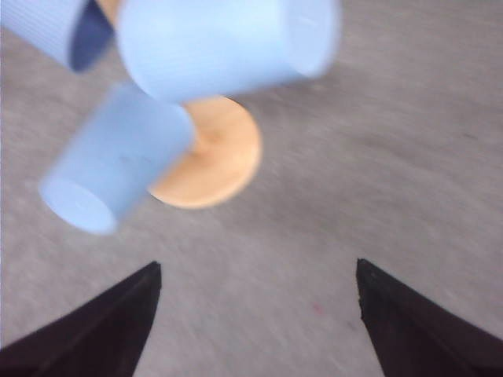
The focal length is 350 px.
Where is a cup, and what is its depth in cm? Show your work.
Position in the image: (137, 135)
Opposite edges: (81, 130), (150, 185)
Apparent size = sqrt((150 - 81)**2 + (185 - 130)**2) = 88 px
True size ~ 6.3 cm
Depth = focal length * true size / apparent size = 350 * 6.3 / 88 = 25.1 cm
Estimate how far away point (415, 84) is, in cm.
44.0
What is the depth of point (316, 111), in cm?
43.8
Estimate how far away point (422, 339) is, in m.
0.074
